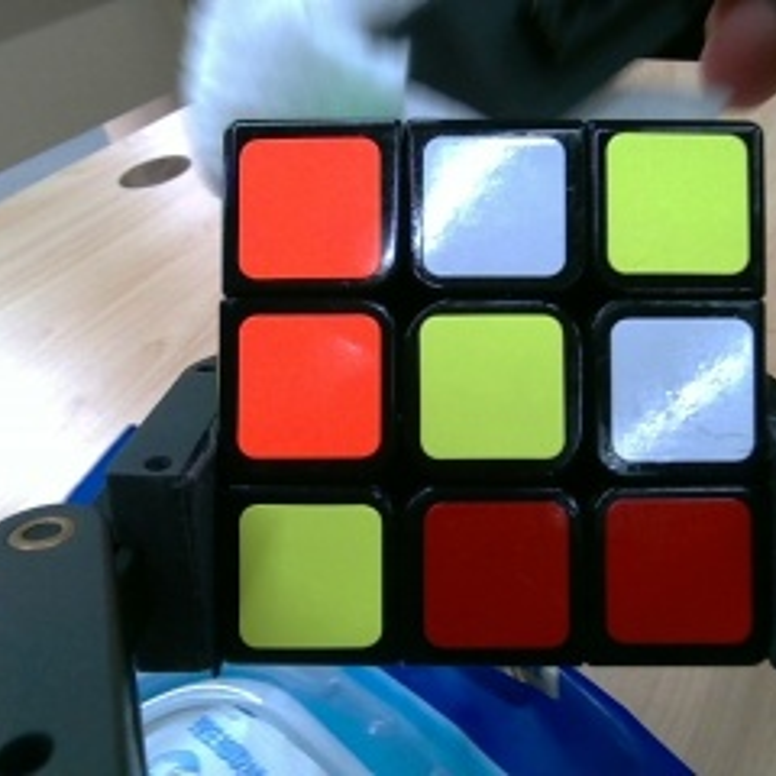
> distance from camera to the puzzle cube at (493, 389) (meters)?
0.076m
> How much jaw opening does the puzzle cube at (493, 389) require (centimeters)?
5.9cm
